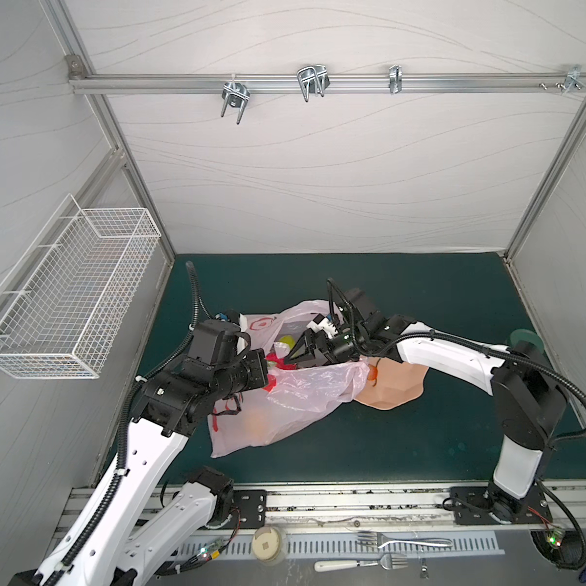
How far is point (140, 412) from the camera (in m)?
0.454
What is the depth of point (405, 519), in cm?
74.2
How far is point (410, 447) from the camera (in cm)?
83.7
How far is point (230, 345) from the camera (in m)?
0.537
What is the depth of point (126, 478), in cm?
41.5
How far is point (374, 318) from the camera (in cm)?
70.2
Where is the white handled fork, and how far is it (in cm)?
(391, 561), 69.9 cm
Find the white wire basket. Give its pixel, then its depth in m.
(82, 275), 0.754 m
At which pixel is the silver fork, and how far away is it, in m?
(376, 538), 0.708 m
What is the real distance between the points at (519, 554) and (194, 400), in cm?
71.9
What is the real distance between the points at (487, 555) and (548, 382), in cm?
45.0
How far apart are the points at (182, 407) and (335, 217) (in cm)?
83.6
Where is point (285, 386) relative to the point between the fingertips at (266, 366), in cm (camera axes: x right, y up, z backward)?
4.0, -3.4, 2.0
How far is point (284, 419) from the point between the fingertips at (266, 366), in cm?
10.9
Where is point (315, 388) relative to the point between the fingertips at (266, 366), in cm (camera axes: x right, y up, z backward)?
9.9, -3.9, 2.2
